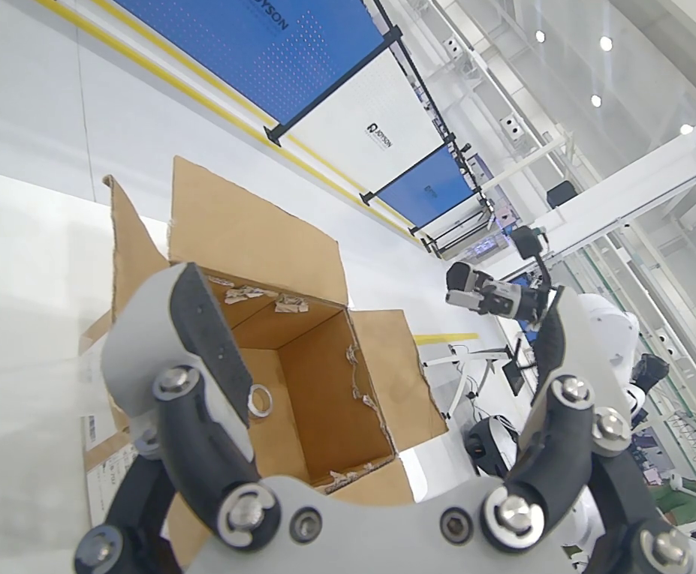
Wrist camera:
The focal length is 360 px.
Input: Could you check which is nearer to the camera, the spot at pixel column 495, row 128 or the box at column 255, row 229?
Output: the box at column 255, row 229
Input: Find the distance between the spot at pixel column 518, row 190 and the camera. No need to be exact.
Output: about 607 centimetres
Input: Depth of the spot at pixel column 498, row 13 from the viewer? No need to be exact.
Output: about 622 centimetres
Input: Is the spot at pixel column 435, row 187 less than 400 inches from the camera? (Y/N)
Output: Y
